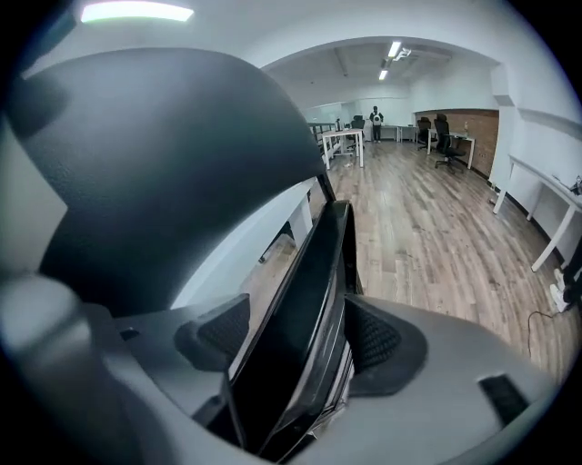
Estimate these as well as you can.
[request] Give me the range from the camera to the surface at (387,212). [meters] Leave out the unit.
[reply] 1.255
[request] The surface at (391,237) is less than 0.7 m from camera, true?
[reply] No.
